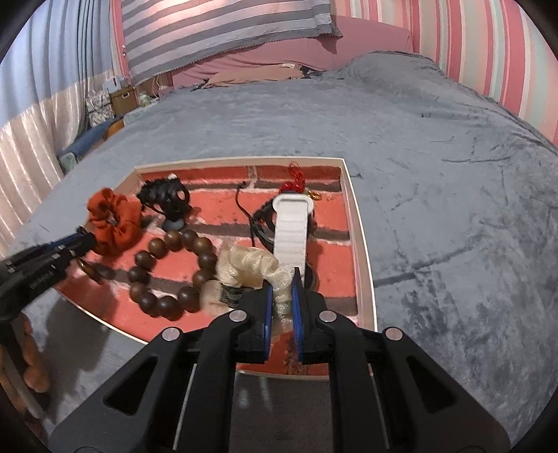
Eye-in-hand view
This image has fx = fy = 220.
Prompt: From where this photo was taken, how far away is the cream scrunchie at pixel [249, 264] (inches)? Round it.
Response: 5 in

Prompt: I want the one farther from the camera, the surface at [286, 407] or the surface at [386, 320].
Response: the surface at [386, 320]

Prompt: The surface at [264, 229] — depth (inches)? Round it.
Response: 9 in

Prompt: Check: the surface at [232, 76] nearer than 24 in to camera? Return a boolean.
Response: false

